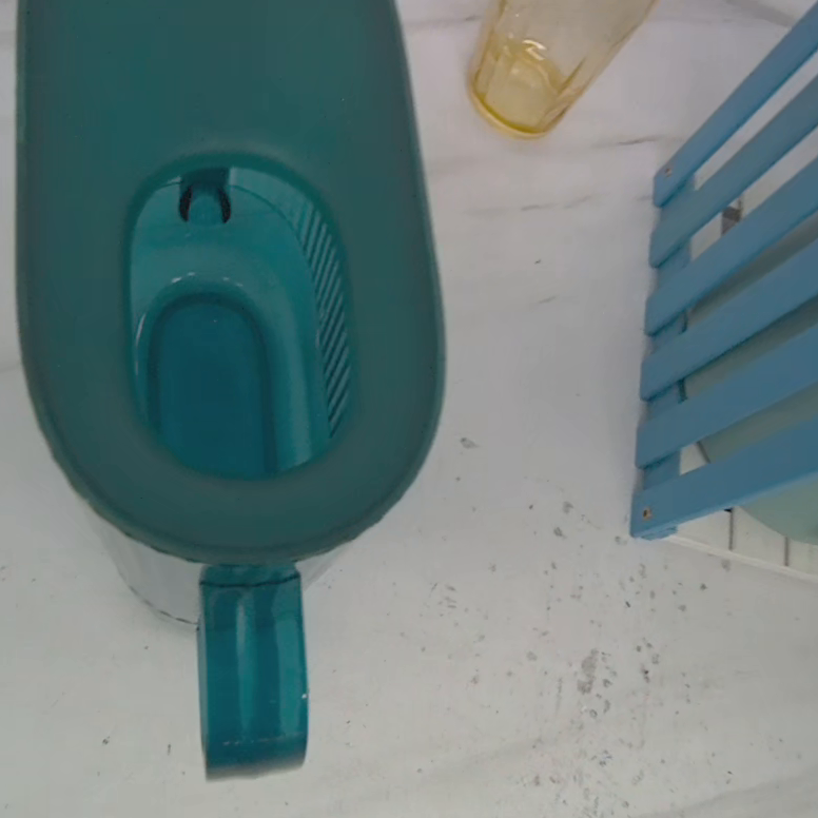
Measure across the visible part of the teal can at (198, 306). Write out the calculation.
Actual size ≈ 8.7 cm
Edge pixels: (17, 322), (440, 285)
Size in the image = √((440 − 17)² + (322 − 285)²) = 425 px
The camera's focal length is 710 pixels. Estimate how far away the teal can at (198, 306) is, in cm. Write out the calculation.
Distance = focal length × actual size ÷ size in the image = 710 × 8.7 ÷ 425 = 14.5 cm
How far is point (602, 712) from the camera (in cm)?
32.7
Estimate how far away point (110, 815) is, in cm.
27.2
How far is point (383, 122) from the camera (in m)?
0.162
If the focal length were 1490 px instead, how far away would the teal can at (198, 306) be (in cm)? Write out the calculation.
Distance = focal length × actual size ÷ size in the image = 1490 × 8.7 ÷ 425 = 30.5 cm
